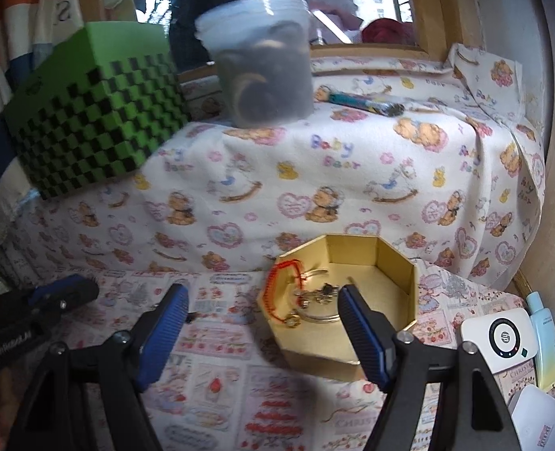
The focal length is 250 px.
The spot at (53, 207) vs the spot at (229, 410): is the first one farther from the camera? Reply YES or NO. YES
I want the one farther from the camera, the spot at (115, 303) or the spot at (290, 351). the spot at (115, 303)
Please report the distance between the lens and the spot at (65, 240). 0.261 m
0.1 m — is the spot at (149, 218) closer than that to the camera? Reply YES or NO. NO
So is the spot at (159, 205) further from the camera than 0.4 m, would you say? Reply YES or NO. NO
